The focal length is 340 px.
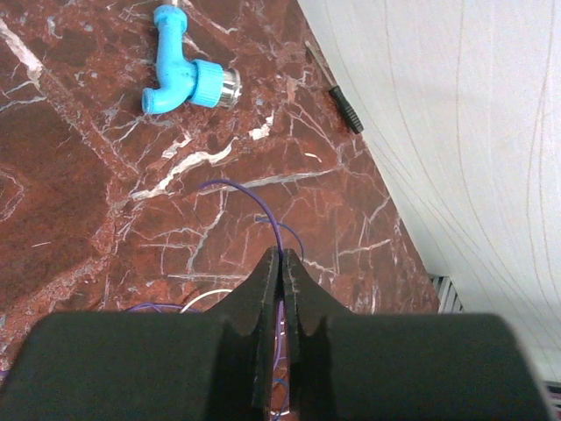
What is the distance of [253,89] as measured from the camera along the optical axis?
37.2cm

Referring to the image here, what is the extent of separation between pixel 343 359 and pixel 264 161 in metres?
0.34

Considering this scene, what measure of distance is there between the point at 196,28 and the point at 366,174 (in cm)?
30.1

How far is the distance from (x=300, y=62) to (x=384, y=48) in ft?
0.49

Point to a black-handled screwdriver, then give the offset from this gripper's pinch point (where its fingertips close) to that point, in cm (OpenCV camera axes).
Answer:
(346, 109), offset (9.7, -16.1, 32.8)

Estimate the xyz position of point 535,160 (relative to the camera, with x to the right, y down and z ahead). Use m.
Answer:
(0.357, -0.071, 0.478)

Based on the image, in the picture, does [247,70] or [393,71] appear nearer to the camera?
[247,70]

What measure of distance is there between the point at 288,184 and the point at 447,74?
0.969 ft

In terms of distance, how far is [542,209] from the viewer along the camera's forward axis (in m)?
0.51

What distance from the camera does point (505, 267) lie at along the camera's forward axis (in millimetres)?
586

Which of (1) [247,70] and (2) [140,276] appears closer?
(2) [140,276]

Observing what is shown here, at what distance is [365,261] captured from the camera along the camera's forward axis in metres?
0.46

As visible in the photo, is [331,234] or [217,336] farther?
[331,234]

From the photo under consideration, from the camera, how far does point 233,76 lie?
29.9 centimetres

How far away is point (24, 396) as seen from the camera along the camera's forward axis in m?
0.03

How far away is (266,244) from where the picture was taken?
0.34m

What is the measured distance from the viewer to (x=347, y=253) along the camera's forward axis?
0.43m

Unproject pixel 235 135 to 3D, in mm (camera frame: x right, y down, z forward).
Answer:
(-46, -75, 339)
